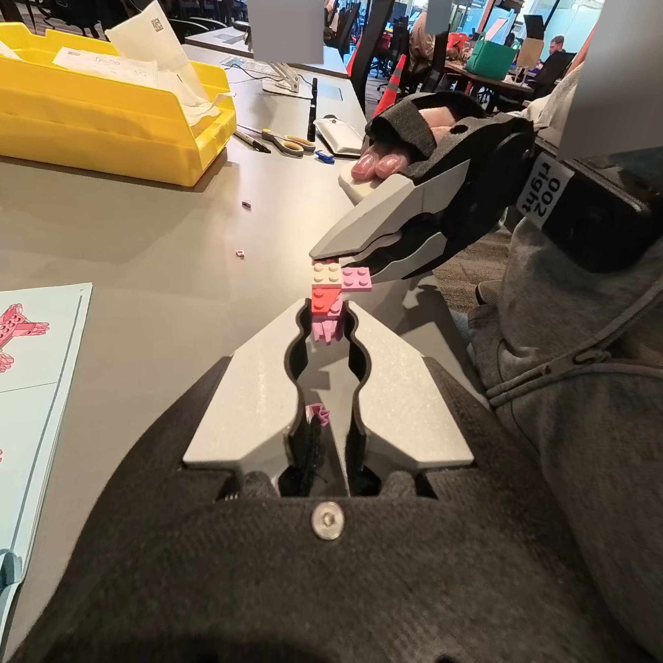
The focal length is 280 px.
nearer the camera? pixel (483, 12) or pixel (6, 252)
pixel (6, 252)
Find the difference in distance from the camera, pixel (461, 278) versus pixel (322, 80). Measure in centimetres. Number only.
36.0
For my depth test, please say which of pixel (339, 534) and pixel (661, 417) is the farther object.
pixel (661, 417)
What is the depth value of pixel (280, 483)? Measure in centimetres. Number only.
15.7
